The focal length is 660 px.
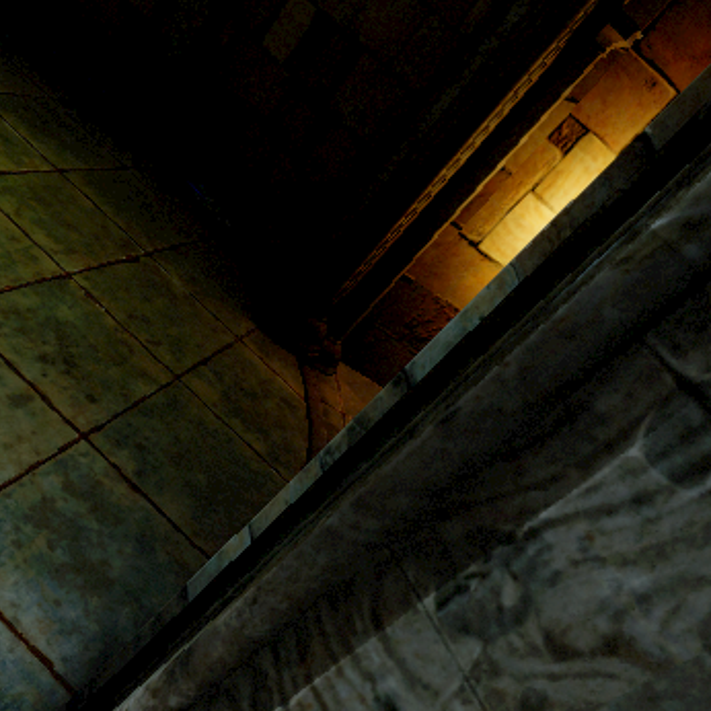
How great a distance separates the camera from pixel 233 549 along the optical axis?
2.03 m

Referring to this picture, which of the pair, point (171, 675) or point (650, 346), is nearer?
point (650, 346)

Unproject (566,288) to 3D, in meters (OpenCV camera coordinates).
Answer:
(0.42, -0.13, 1.44)

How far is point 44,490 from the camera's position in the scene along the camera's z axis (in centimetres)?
312

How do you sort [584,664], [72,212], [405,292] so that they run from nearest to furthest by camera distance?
[584,664] < [72,212] < [405,292]

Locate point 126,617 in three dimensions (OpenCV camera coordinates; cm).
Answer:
(-109, 124, 294)

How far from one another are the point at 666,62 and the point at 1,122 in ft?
18.5

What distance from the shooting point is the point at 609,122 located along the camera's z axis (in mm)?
5962

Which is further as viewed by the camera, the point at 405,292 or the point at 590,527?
the point at 405,292

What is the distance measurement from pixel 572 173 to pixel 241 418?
367cm

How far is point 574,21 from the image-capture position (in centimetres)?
510

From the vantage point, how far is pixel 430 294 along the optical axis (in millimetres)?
6653

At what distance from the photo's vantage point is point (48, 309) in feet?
13.6

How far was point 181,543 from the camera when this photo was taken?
3.51 metres

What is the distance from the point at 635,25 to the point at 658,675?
5.55 metres

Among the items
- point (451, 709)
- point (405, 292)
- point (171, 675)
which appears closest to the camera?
point (451, 709)

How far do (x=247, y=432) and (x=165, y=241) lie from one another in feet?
7.69

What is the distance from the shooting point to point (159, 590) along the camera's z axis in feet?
10.4

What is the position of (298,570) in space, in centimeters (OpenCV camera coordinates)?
(-7, 27, 81)

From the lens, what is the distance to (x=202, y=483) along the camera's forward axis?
13.1ft

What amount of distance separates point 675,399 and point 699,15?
6.09 meters

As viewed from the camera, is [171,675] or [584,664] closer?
[584,664]

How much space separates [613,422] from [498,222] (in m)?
5.90
